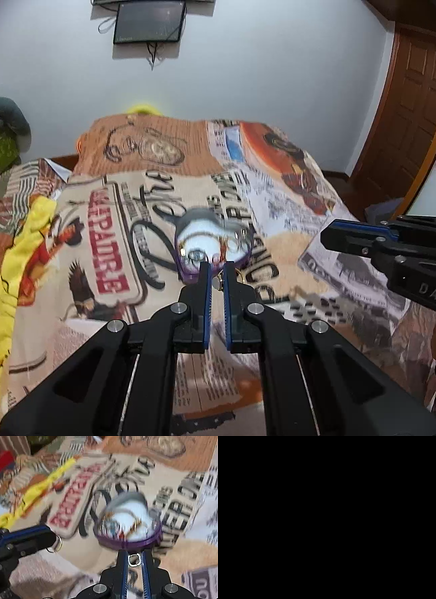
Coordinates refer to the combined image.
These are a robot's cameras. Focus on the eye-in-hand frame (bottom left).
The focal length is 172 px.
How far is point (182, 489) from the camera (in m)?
0.321
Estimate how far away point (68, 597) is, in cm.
18.0
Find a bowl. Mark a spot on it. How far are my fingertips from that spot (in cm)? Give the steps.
Where the fingertips would meet: pixel (132, 560), depth: about 12.9 cm
Bowl: pixel (128, 525), depth: about 25.7 cm
Forward = object depth - fingertip depth = 25.7 - 12.9 = 12.8 cm
Right of the fingertips: about -0.5 cm
Down from the fingertips: about -1.8 cm
Straight-line distance = sqrt(forward^2 + right^2 + down^2) = sqrt(12.8^2 + (-0.5)^2 + (-1.8)^2) = 12.9 cm
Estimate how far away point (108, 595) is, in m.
0.074
